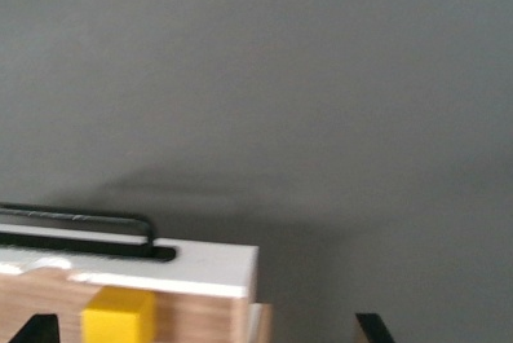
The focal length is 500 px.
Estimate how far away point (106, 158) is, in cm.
55.9
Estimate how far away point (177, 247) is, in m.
0.435
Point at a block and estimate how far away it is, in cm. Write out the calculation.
Location: (119, 325)
Edges: (80, 322), (155, 331)
Size in pixels = √((155 - 80)² + (331 - 322)²) = 76 px
Actual size ≈ 6.8 cm
Distance = focal length × actual size / size in pixels = 500 × 6.8 / 76 = 44.7 cm
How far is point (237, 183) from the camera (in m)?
0.546
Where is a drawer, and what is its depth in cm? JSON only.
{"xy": [189, 328], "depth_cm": 45.7}
